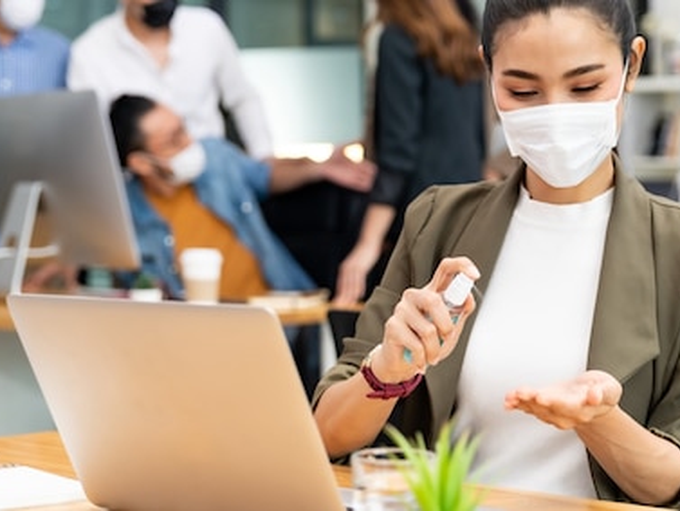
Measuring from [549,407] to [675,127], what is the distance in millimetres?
6043

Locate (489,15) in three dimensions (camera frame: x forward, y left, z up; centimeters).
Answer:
(183, -16, 26)

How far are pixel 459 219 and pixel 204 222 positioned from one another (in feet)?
7.71

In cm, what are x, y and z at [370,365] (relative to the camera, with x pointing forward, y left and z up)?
(169, -3, -11)

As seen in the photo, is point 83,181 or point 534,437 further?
point 83,181

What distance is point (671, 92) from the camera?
25.0ft

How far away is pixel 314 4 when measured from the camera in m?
7.15

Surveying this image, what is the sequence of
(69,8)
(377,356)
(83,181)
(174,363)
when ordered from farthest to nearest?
(69,8) > (83,181) > (377,356) > (174,363)

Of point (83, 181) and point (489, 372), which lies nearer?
point (489, 372)

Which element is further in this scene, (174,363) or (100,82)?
(100,82)

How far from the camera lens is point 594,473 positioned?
1743mm

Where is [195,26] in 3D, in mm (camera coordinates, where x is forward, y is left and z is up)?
(4661, 394, 626)

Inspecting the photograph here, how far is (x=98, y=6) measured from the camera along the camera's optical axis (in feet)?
20.4

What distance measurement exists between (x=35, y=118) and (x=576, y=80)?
2.33 metres

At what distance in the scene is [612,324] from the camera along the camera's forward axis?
176 cm

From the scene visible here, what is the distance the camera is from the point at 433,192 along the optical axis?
1984 millimetres

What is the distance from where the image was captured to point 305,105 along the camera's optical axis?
7069 millimetres

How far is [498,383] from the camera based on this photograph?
6.00ft

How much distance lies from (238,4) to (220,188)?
2.68 m

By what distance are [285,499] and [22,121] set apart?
2703mm

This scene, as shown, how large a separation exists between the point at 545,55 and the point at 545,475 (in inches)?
17.2

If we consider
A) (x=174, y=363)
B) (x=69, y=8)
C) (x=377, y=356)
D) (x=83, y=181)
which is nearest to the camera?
(x=174, y=363)

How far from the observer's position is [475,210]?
194 centimetres
